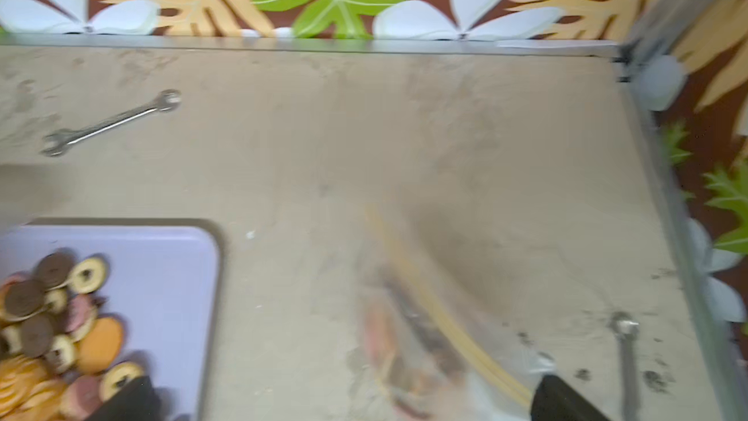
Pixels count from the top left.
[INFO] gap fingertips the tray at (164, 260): 33 cm.
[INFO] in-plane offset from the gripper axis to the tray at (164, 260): Left by 17 cm; down by 14 cm.
